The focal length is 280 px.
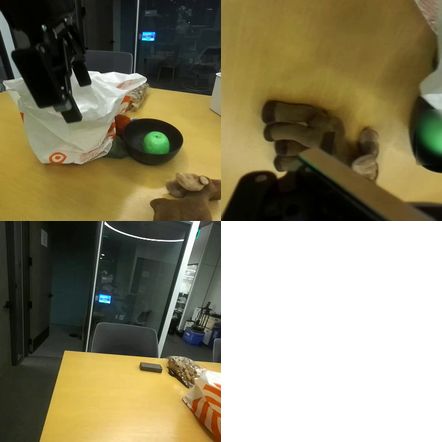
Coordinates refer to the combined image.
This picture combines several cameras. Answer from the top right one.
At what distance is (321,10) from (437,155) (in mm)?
309

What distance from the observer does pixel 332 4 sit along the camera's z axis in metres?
0.35

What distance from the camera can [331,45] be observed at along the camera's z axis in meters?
0.39

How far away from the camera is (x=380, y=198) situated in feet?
0.29

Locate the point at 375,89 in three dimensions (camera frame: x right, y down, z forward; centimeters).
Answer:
(6.9, -3.3, 43.2)

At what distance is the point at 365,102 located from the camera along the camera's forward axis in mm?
445

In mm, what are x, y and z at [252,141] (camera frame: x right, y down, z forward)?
(-128, 50, 470)

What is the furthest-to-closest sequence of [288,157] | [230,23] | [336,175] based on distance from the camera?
[288,157] > [230,23] > [336,175]

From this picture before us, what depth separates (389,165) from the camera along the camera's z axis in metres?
0.53

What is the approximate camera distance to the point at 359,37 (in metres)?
0.38

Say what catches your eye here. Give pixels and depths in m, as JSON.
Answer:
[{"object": "moose toy", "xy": [294, 132], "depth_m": 0.424}]

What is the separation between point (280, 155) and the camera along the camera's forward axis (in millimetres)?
444

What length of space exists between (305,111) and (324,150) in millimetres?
294

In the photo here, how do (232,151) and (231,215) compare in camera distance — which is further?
(232,151)

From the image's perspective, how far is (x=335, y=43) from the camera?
383 mm

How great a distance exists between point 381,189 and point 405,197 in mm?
548

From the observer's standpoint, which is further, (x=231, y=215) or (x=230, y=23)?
(x=230, y=23)

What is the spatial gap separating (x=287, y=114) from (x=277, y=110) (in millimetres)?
16
